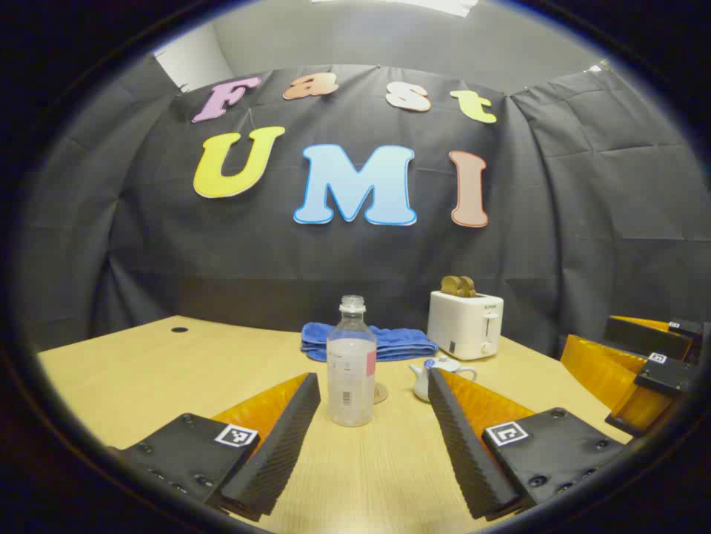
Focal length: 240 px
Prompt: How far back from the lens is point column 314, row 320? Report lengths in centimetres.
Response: Roughly 68.7 cm from the viewpoint.

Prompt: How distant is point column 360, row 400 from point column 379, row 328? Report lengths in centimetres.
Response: 42.6 cm

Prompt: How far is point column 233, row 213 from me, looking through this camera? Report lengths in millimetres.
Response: Maybe 696 mm.

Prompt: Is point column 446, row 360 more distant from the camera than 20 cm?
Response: yep

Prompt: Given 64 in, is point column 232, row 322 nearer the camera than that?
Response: yep

